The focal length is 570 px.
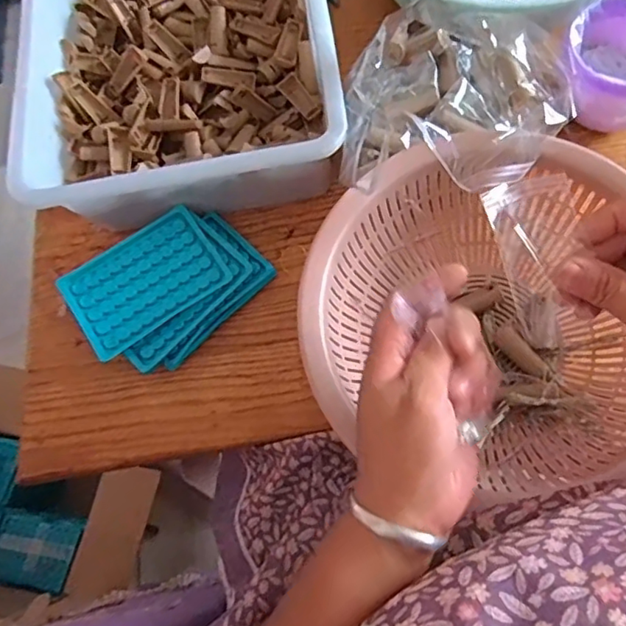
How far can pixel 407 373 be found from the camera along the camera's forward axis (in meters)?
0.304

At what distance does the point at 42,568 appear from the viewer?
0.906m

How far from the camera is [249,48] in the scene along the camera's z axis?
56.2 centimetres

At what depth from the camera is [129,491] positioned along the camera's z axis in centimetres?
92.0

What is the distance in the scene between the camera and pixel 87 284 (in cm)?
54.4

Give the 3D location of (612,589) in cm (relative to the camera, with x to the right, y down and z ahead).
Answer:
(11.7, 10.7, 21.9)

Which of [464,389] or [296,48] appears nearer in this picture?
[464,389]

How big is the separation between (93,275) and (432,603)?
0.422 metres

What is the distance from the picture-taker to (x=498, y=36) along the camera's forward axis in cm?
48.0

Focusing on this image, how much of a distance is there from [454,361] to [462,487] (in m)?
0.068

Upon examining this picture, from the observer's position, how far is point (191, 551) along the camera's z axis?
104.5 centimetres

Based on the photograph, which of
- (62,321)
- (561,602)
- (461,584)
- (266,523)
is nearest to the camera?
(561,602)

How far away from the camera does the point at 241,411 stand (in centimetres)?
52.5

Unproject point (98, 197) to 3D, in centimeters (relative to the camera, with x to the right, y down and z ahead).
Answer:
(-18.2, -10.0, 50.9)

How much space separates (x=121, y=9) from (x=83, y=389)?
379mm

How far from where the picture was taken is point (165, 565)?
3.345 feet

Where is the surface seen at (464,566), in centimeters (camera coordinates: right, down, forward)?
(6.9, 11.4, 26.3)

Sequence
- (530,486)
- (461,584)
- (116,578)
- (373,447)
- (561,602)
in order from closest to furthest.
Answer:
(561,602)
(461,584)
(373,447)
(530,486)
(116,578)

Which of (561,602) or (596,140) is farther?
(596,140)

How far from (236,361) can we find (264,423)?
6.3 centimetres

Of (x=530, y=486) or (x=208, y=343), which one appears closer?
(x=530, y=486)

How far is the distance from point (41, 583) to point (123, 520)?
13.4 centimetres
